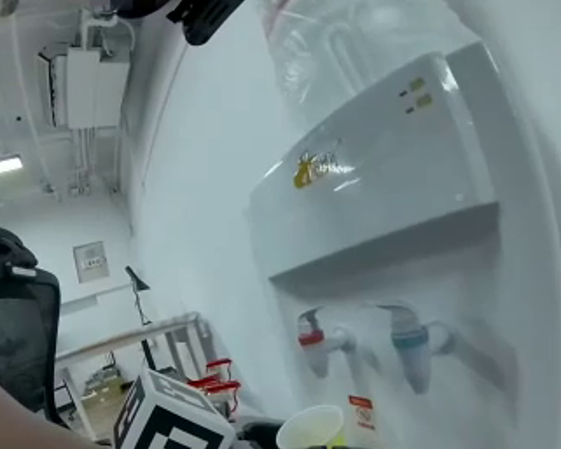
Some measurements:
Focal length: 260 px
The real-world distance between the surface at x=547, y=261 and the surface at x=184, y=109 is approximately 1.54 m.
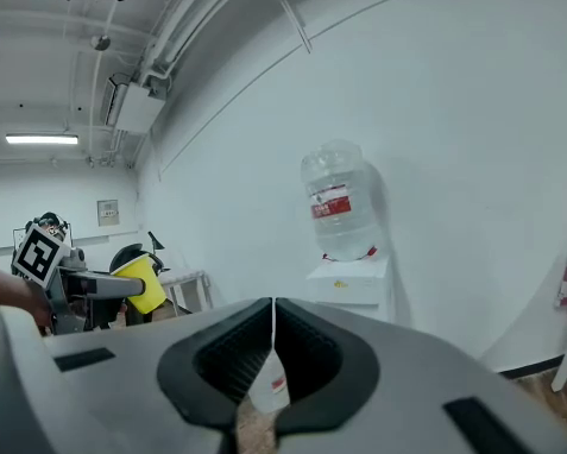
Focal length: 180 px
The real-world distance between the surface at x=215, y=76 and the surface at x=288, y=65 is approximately 0.82 m.
